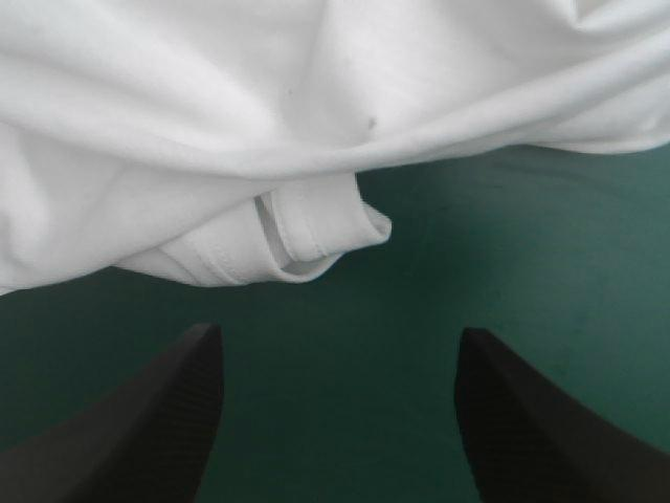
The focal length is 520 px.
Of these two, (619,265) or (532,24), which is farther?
(619,265)

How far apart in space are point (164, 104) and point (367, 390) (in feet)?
0.401

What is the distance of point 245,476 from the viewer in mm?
206

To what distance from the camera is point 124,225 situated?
0.171 m

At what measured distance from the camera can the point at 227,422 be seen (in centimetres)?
20.3

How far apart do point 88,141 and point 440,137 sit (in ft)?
0.359

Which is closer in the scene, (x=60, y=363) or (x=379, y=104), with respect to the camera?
(x=379, y=104)

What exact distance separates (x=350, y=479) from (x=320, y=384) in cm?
4.0

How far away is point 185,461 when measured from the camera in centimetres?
9.8

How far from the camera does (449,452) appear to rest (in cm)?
19.2

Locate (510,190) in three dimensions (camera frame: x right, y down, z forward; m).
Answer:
(0.060, -0.012, 0.175)

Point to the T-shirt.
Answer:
[293, 241]

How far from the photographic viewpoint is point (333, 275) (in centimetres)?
18.7

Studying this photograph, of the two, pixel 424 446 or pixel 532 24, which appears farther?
pixel 424 446

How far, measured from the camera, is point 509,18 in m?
0.133

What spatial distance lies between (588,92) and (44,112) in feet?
0.521

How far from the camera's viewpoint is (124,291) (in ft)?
0.650

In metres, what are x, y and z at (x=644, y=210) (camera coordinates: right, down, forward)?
(0.101, -0.005, 0.171)
